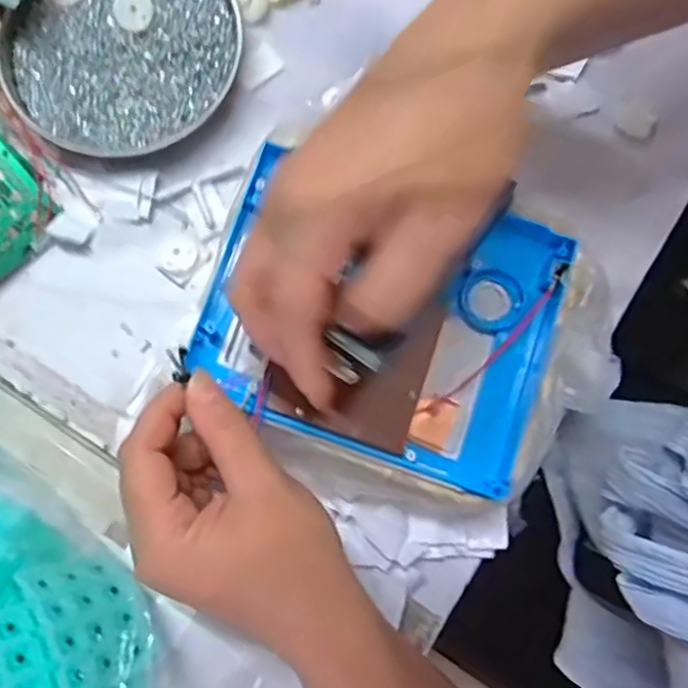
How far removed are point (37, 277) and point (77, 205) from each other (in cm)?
4.7

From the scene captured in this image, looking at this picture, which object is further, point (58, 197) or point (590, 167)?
point (590, 167)

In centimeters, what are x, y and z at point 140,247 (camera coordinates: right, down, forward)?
(-11.7, -5.5, 34.9)

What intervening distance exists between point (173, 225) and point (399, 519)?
0.201m

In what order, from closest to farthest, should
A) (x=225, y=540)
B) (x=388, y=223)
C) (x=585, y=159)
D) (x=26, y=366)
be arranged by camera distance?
(x=388, y=223) < (x=225, y=540) < (x=26, y=366) < (x=585, y=159)

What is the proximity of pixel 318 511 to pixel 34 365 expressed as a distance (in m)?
0.185

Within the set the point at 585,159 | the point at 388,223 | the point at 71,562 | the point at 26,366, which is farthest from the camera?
the point at 585,159

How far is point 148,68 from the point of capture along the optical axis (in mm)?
360

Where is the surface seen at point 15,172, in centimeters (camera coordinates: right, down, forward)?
(-18.3, -9.6, 33.3)

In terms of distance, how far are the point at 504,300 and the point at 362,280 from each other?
0.140m

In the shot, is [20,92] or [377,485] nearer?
[377,485]

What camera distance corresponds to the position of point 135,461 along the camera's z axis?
24.8 cm

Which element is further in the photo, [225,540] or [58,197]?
[58,197]

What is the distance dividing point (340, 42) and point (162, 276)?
0.177 m

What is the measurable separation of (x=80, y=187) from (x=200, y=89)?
90 mm

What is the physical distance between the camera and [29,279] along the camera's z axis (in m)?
0.342

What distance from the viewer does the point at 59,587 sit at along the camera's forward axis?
0.871ft

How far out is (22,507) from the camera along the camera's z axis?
0.290 meters

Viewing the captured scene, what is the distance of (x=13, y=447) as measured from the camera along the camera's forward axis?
1.026 ft

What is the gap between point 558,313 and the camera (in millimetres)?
325

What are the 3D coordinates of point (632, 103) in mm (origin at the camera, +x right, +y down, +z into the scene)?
(158, -134, 378)

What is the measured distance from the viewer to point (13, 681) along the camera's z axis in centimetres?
24.4

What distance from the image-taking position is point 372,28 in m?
0.383
